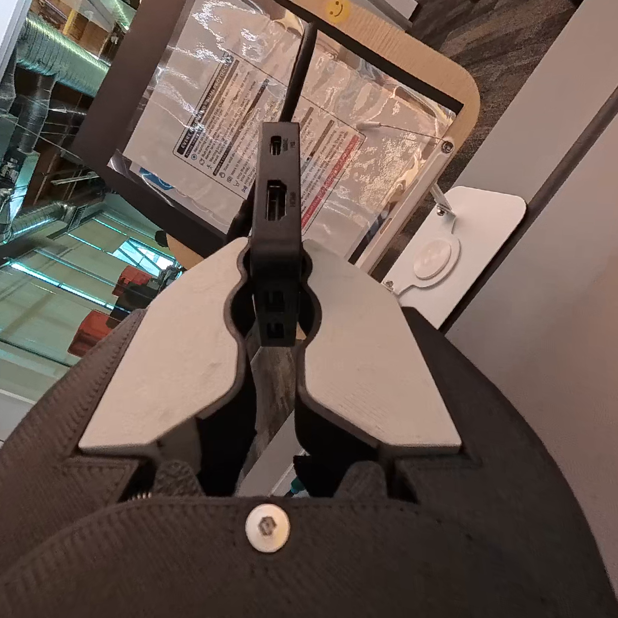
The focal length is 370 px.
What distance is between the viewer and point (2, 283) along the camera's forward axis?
4272mm

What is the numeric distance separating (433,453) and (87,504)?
0.183ft

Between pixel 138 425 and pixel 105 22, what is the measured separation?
13.804 ft

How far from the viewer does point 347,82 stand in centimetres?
37.1

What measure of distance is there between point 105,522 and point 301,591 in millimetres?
27

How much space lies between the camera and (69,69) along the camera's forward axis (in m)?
3.51

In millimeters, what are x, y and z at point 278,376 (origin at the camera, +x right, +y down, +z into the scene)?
(-234, 444, 2643)

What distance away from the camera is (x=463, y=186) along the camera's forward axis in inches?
21.45

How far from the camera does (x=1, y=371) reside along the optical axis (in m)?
2.87

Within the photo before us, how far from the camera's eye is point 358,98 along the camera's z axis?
1.228 ft

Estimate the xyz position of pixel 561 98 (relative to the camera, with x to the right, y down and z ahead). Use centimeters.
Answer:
(31.0, -26.5, 46.3)

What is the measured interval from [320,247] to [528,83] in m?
0.59

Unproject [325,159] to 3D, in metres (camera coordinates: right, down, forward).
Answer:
(0.016, -0.166, 0.393)

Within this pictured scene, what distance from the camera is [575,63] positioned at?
18.44 inches

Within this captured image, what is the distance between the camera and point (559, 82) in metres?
0.48

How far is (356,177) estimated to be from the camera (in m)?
0.39
